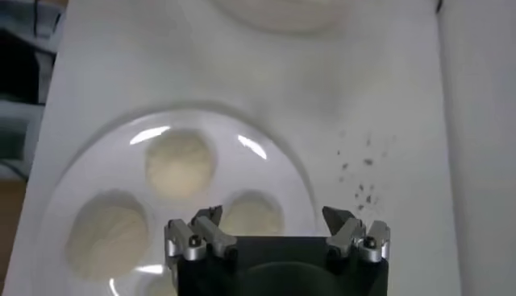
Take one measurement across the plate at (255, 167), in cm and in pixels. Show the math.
Real size ≈ 30.2 cm
Opposite edges: (37, 244), (285, 155)
Apparent size = √((285 - 37)² + (244 - 155)²) = 263 px
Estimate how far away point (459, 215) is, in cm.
40.6
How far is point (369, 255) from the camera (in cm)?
14.5
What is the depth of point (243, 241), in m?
0.160
